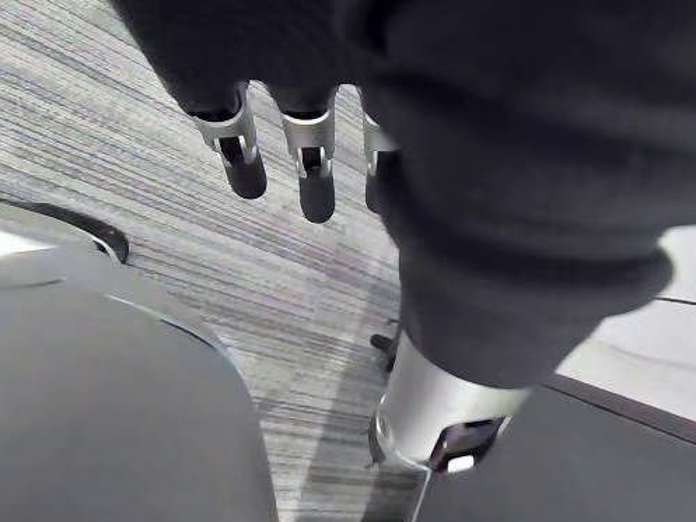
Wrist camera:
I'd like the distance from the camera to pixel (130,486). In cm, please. ~8.8cm.
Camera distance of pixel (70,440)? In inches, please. ~3.5in.
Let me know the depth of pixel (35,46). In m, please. ~0.465m.
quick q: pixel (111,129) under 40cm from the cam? No.
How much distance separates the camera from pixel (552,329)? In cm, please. ~6.0cm.
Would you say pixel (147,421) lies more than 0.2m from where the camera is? No.
